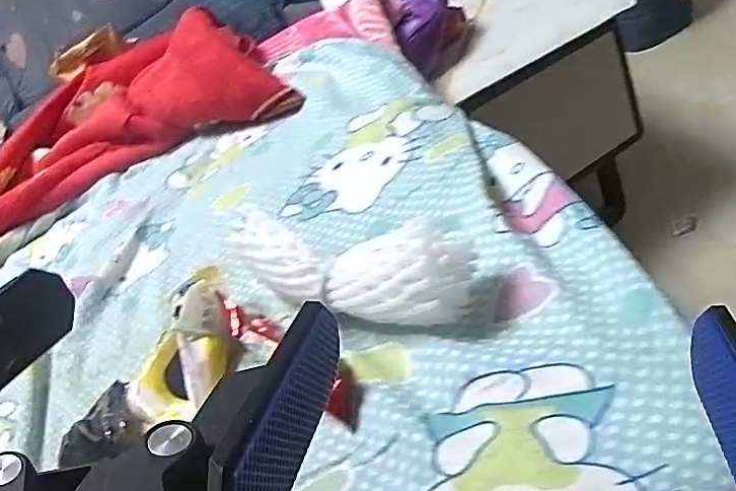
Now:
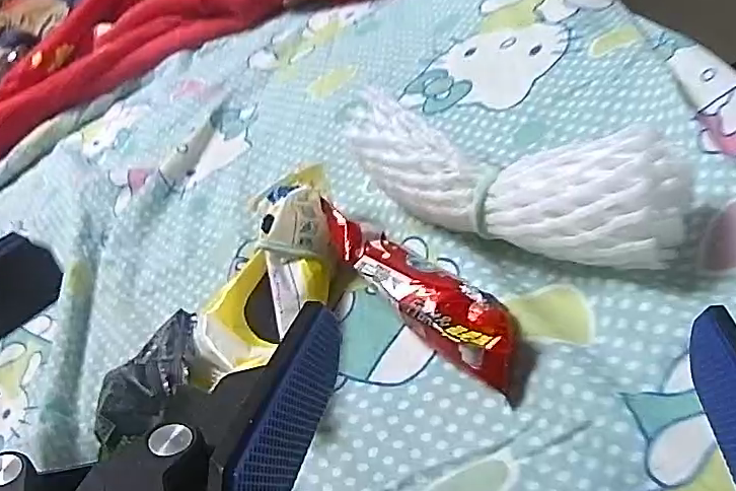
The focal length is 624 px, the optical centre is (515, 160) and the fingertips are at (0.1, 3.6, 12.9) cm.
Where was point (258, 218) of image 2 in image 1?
[171, 309]
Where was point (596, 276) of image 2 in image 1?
[413, 333]
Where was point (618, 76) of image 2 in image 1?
[444, 177]
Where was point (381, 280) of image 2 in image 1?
[258, 347]
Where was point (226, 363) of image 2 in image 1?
[152, 417]
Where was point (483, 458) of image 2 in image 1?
[331, 468]
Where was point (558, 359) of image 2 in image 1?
[377, 393]
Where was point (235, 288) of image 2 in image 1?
[156, 361]
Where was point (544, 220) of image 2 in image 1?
[363, 293]
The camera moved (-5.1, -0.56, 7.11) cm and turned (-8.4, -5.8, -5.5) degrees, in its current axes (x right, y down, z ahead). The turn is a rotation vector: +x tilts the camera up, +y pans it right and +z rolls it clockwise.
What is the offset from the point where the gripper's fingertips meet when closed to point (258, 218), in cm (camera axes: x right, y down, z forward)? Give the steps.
In image 1: (171, 309)
Lens distortion: too large to triangulate
Depth by eye: about 29.5 cm
Right of the camera: about -13.0 cm
Down from the camera: about 2.9 cm
Offset = (right, down, depth) - fingertips = (-13.0, 2.9, 29.5) - (0.1, 3.6, 12.9) = (-13.1, -0.7, 16.6) cm
Between the fingers? no
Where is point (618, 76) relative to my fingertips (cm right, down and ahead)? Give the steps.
In image 1: (444, 177)
Lens distortion: small
With the camera's turn undone = (444, 177) rotated by (8.4, 5.8, 5.5) degrees = (510, 82)
Shift in x = 510 - 618 = -108 px
Pixels from centre = 510 - 515 = -5 px
Depth = (focal length * move right - pixels from centre * move ahead) / shift = (624 * (-5.1) - (-5) * 7.11) / (-108) = (-3182.4 - (-35.55)) / (-108) = -3146.85 / (-108) = 29.1 cm
Right of the camera = (x - centre x) * depth / focal length = (618 - 515) * 29.1 / 624 = 4.8 cm
Down from the camera = (y - centre y) * depth / focal length = (76 - 160) * 29.1 / 624 = -3.9 cm
Offset = (right, down, depth) - fingertips = (4.8, -3.9, 29.1) - (0.1, 3.6, 12.9) = (4.7, -7.5, 16.2) cm
Between the fingers? no
